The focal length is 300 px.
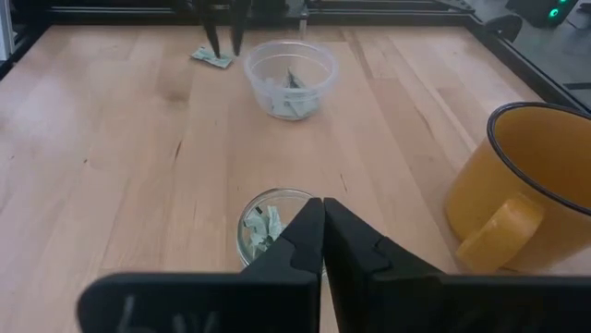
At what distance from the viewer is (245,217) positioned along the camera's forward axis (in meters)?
0.201

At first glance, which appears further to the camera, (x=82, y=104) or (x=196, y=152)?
(x=82, y=104)

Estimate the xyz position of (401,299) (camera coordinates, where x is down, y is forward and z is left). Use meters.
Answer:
(0.021, 0.048, -0.017)

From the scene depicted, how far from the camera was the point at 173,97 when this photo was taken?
359 mm

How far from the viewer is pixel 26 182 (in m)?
0.267

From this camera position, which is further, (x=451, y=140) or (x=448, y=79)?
(x=448, y=79)

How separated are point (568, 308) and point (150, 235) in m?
0.257

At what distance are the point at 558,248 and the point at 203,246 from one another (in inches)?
9.86

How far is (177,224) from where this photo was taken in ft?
0.818

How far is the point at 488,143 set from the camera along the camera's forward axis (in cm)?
20.8

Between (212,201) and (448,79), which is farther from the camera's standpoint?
(448,79)

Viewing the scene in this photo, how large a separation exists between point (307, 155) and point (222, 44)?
0.810 ft

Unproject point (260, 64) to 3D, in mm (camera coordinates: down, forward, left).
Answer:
(-118, 349, 40)

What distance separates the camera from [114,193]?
265 millimetres

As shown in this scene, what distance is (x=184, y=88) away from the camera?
14.59 inches

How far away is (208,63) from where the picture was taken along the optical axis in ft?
1.346

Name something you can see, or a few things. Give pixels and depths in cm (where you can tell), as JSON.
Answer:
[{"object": "smaller cup", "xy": [266, 227], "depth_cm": 20.2}, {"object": "amber mug", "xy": [526, 186], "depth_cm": 18.3}, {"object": "clear shallow cup", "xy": [288, 78]}]

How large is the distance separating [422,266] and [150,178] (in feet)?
0.884
